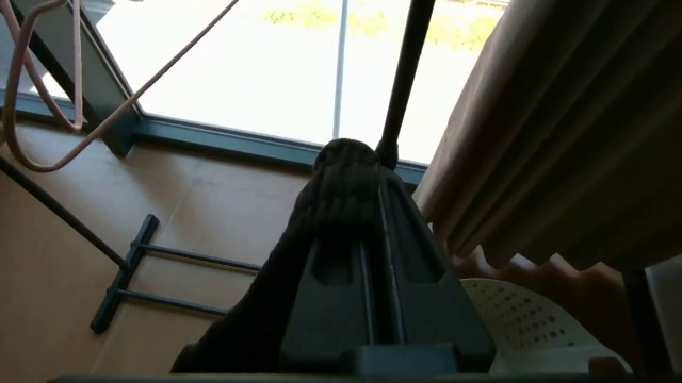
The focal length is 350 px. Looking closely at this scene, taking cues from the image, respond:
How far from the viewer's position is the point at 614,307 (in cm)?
119.8

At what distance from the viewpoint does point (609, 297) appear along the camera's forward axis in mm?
1217

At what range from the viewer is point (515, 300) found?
923 millimetres

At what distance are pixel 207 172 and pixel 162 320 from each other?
1.891 ft

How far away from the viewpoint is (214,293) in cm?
113.7

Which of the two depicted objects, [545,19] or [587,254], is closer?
[545,19]

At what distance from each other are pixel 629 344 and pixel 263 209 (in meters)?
1.345

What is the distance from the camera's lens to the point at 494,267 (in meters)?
1.193

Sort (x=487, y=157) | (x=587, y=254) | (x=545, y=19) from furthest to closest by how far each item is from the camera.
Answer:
(x=587, y=254)
(x=487, y=157)
(x=545, y=19)

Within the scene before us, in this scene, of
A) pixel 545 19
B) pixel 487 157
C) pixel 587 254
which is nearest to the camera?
pixel 545 19

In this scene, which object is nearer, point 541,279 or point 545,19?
point 545,19

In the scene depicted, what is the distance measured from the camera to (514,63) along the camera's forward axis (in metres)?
0.626

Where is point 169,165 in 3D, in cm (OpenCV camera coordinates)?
(-69.1, -11.0, 139.9)

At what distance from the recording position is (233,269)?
3.886 ft

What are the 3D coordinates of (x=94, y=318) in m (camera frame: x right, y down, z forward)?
(-0.752, 0.388, 1.044)

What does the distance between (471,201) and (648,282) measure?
75.3 centimetres

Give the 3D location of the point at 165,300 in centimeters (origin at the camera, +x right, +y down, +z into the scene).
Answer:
(-55.8, 34.8, 109.9)

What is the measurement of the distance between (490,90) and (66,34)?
4.195ft

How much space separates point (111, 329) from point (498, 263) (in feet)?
4.149

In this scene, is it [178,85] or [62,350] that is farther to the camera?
[178,85]

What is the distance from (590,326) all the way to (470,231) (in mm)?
562

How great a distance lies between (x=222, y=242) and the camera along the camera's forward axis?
1236 mm

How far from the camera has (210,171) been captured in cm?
139.3
